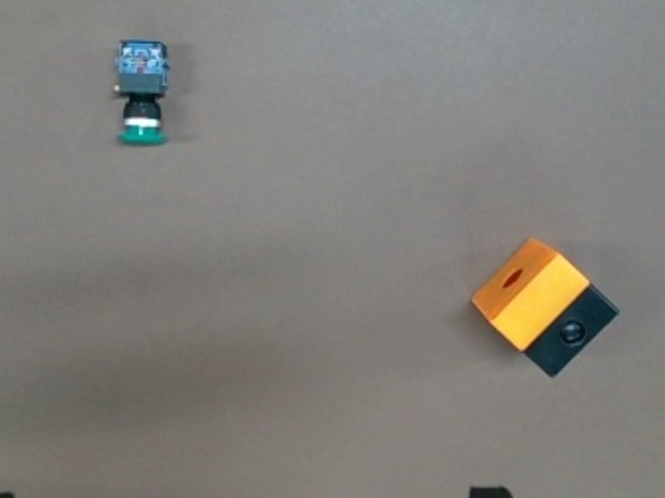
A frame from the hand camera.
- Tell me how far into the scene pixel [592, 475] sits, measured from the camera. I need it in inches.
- 26.6 inches
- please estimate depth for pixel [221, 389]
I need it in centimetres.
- 65.5 centimetres
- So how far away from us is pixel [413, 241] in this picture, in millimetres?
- 635 millimetres
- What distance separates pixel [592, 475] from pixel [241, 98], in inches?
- 17.2 inches
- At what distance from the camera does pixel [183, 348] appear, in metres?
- 0.648 metres
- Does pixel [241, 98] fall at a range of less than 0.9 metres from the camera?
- Yes
